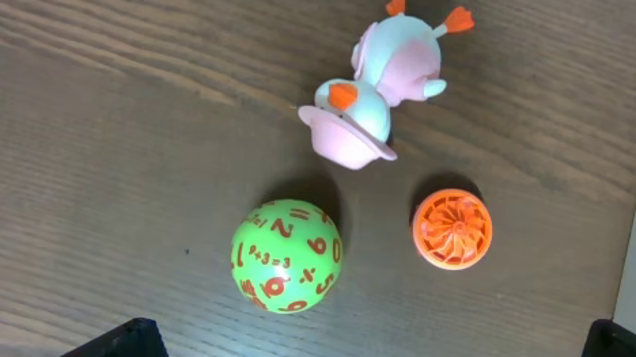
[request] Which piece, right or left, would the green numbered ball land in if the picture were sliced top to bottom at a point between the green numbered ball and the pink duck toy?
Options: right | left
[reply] left
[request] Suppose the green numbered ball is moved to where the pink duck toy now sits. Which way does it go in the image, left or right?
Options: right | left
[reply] right
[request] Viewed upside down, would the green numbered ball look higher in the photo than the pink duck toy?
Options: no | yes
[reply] yes
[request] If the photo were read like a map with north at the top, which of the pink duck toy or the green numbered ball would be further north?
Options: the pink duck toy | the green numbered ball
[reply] the pink duck toy
